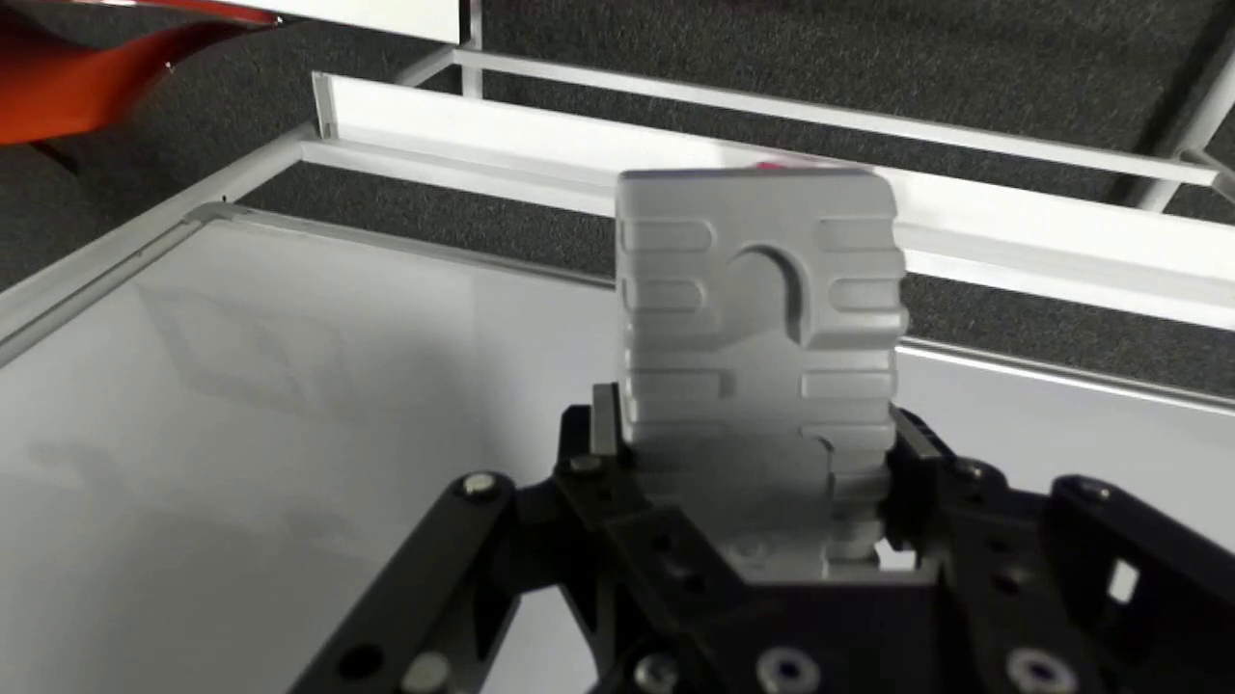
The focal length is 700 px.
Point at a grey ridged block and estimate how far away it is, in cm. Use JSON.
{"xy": [760, 261], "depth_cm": 12.8}
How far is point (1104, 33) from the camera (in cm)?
123.7
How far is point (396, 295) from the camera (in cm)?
55.7
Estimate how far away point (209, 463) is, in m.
0.41
